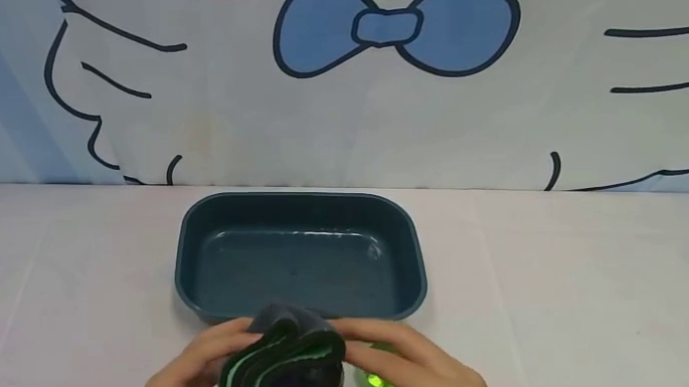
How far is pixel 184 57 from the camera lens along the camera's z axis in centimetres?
47.1

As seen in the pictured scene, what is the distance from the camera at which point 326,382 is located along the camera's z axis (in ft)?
1.006

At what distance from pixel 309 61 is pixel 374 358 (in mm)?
327

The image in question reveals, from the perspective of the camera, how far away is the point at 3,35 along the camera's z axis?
0.390m

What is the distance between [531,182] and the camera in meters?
0.672

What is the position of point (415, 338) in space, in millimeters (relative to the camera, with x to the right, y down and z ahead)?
(42, 98, 311)

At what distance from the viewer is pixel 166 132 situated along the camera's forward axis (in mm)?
540

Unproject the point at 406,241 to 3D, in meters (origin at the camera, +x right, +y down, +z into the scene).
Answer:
(0.062, 0.055, 0.531)

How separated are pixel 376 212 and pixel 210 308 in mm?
214

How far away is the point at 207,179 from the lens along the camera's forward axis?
612 millimetres

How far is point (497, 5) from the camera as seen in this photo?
47.7 centimetres

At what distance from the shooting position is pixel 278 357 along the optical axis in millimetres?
265

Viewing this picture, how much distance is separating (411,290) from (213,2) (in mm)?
359

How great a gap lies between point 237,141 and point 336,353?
1.180 feet

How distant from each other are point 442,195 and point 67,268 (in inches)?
18.70

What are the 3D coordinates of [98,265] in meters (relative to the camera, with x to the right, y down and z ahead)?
(-0.282, 0.092, 0.519)

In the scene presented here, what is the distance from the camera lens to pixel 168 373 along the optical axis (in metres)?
0.288
